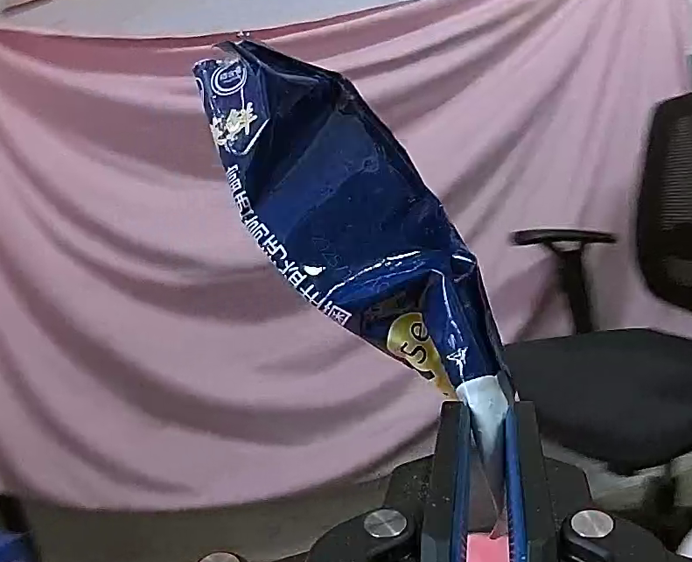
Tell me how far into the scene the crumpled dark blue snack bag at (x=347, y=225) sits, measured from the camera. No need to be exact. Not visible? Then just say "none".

Maybe 12 cm.

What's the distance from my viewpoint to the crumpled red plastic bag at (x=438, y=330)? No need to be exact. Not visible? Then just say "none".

none

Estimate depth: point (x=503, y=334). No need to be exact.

I'd say 106 cm.

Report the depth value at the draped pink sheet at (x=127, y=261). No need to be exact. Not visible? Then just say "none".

Around 100 cm.

